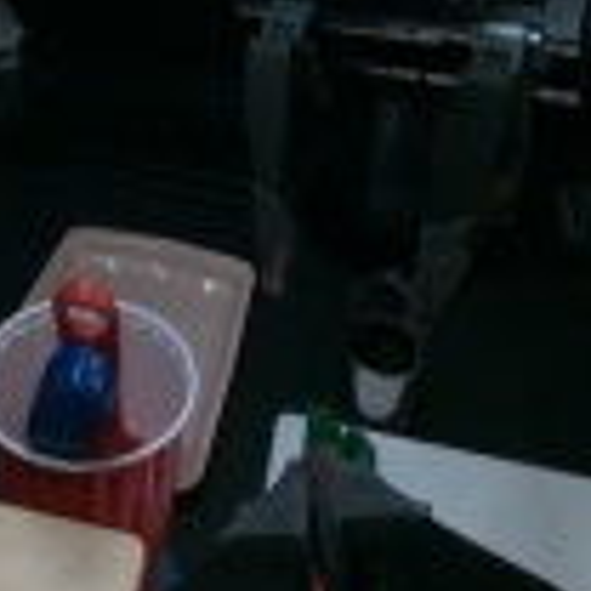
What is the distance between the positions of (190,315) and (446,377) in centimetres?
16.6

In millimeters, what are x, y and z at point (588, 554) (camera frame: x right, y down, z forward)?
(158, 105, 476)

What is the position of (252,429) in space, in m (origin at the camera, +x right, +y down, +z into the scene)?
(-0.024, 0.058, 0.510)

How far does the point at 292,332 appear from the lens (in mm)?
574

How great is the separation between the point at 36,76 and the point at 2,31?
0.189 ft

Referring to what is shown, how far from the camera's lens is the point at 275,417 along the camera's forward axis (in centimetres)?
51.9

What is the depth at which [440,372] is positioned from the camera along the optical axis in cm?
56.7

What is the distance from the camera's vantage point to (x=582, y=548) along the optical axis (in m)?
0.48

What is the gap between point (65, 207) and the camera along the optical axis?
0.65m

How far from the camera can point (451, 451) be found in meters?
0.52

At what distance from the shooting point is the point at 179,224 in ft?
2.14

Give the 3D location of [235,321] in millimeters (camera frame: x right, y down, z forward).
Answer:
(-38, 13, 568)

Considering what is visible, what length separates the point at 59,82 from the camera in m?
0.78

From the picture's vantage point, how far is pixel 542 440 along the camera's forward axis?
1.757 ft

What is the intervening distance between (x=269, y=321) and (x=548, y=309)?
201mm
